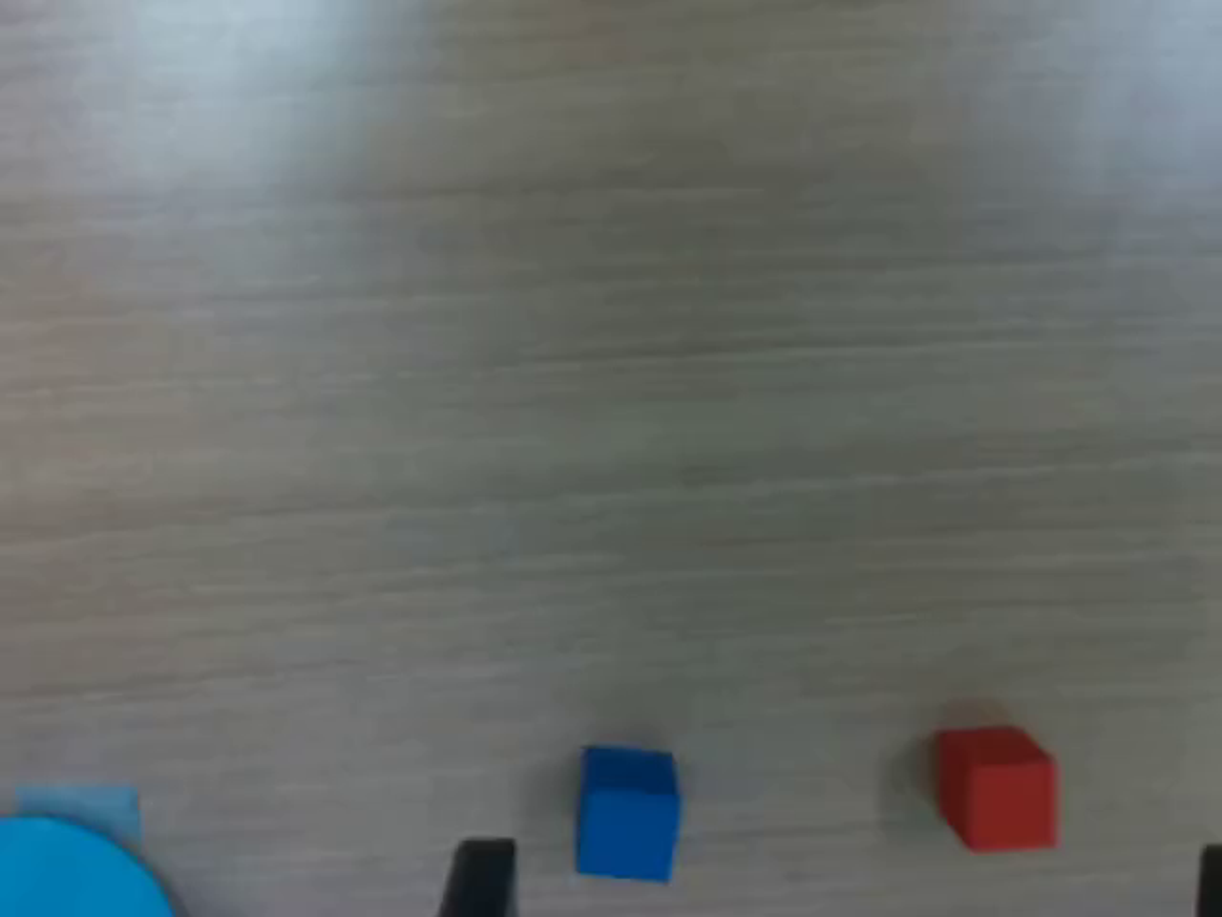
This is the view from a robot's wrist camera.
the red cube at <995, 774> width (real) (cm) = 3.3
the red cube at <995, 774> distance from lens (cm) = 31.8
